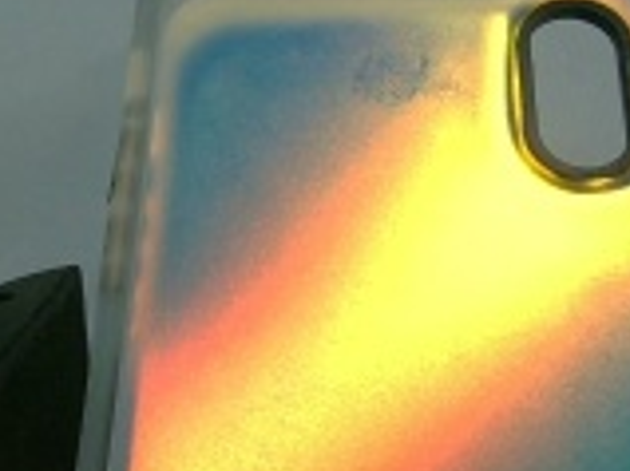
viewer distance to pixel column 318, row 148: 10 cm
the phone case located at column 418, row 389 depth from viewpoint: 8 cm
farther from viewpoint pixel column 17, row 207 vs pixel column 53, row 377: pixel column 17, row 207
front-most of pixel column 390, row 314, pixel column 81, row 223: pixel column 390, row 314
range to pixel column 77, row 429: 9 cm
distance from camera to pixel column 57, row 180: 16 cm
